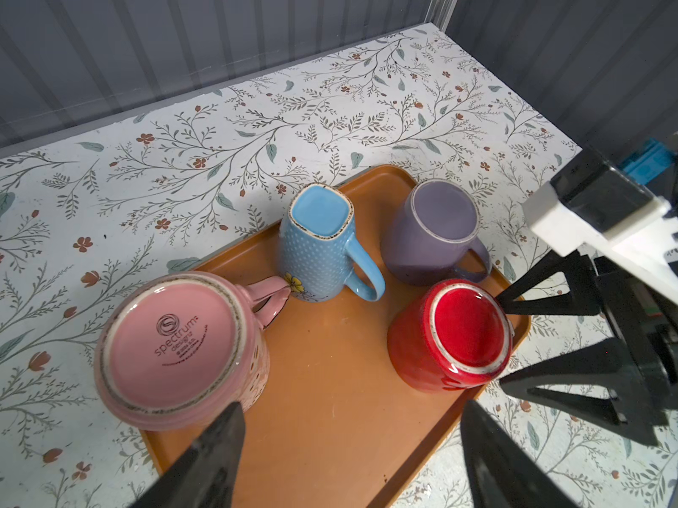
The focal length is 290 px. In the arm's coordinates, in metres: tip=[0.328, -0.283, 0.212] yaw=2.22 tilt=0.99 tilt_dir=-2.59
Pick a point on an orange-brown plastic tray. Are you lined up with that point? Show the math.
Orange-brown plastic tray: pixel (344, 432)
Spot straight below the gripper: (318, 424)
Offset right in the picture ≈ 0.025 m
Offset up in the picture ≈ -0.007 m
Picture right, in the arm's axes = (cos(yaw), sin(yaw)) = (cos(2.22), sin(2.22)) = (-0.605, 0.797)
Picture up, in the arm's axes = (-sin(yaw), cos(yaw)) = (-0.797, -0.605)
Move = offset right × picture right + offset up × picture up = 0.025 × (-0.605, 0.797) + (-0.007) × (-0.797, -0.605) = (-0.010, 0.024) m
New position = tip + move = (0.328, -0.283) + (-0.010, 0.024) = (0.318, -0.259) m
Length of the move = √((-0.010)² + 0.024²) = 0.026 m
Lined up (within 0.02 m)? 0.026 ≥ 0.02, so no
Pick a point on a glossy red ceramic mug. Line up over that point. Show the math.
Glossy red ceramic mug: pixel (451, 330)
Spot straight below the gripper: (318, 424)
Offset right in the picture ≈ 0.101 m
Offset up in the picture ≈ 0.062 m
Picture right, in the arm's axes = (cos(yaw), sin(yaw)) = (cos(2.22), sin(2.22)) = (-0.605, 0.797)
Picture up, in the arm's axes = (-sin(yaw), cos(yaw)) = (-0.797, -0.605)
Move = offset right × picture right + offset up × picture up = 0.101 × (-0.605, 0.797) + 0.062 × (-0.797, -0.605) = (-0.111, 0.043) m
New position = tip + move = (0.328, -0.283) + (-0.111, 0.043) = (0.217, -0.240) m
Length of the move = √((-0.111)² + 0.043²) = 0.119 m
Lined up to begin with (within 0.02 m)? 0.119 ≥ 0.02, so no
